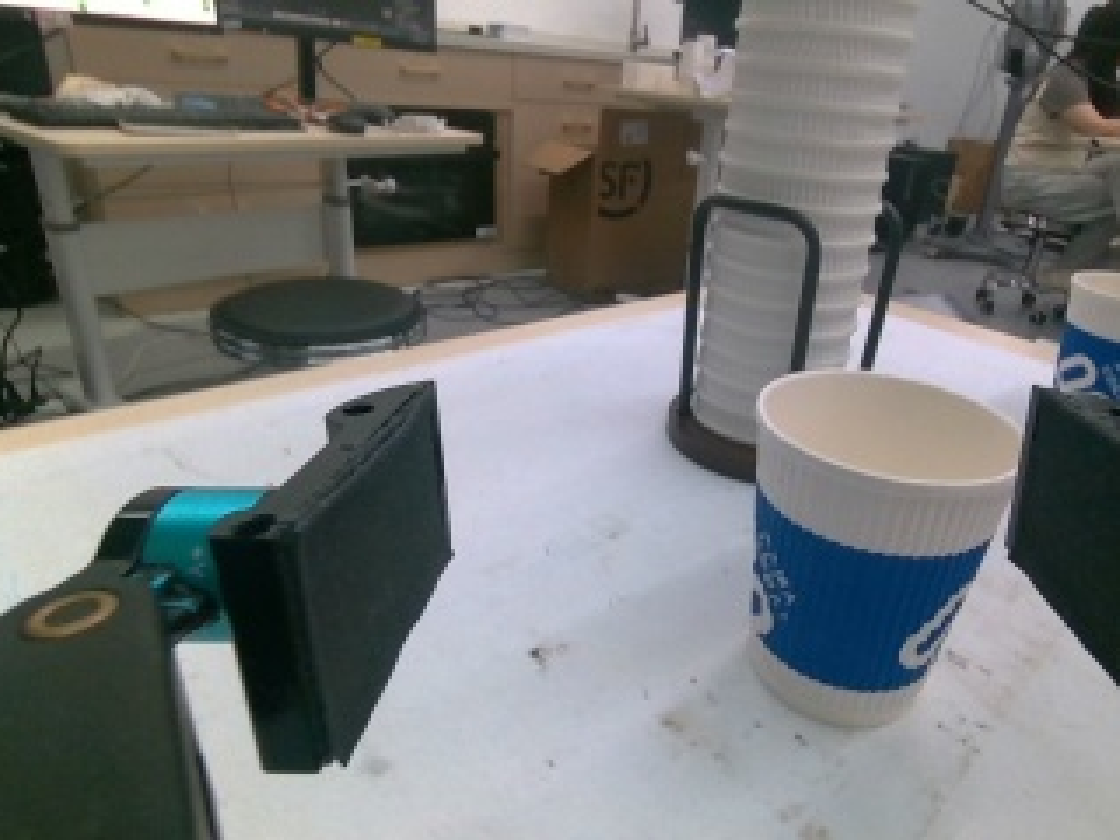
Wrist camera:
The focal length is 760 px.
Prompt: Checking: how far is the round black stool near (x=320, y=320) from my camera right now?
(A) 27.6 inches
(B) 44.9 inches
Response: (B) 44.9 inches

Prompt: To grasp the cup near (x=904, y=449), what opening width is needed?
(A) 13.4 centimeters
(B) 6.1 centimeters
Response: (B) 6.1 centimeters

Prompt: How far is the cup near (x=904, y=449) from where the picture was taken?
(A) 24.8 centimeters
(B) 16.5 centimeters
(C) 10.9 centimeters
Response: (A) 24.8 centimeters

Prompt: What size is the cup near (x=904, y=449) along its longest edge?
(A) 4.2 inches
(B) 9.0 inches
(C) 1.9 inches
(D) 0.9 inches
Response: (A) 4.2 inches

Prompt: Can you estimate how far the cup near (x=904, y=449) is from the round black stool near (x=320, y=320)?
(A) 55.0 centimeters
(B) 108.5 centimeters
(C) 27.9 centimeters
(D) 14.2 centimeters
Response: (B) 108.5 centimeters

